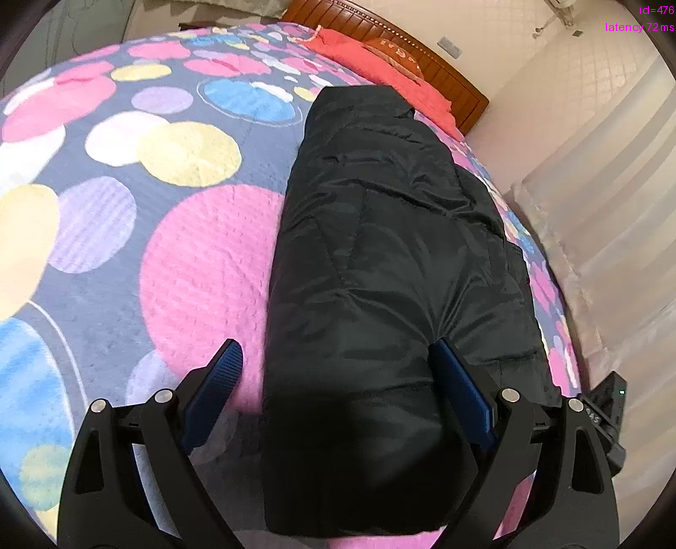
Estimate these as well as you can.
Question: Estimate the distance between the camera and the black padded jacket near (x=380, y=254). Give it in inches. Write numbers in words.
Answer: Five inches.

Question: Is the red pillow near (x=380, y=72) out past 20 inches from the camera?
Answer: Yep.

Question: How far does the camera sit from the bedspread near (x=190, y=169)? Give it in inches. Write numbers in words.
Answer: Seven inches.

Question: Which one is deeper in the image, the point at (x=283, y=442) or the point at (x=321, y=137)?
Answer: The point at (x=321, y=137).

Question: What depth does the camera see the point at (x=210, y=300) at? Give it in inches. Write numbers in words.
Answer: Five inches.

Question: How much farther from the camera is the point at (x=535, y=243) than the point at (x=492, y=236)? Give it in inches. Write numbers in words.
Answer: Twenty-four inches.

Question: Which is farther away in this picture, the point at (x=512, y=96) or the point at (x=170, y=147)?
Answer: The point at (x=512, y=96).

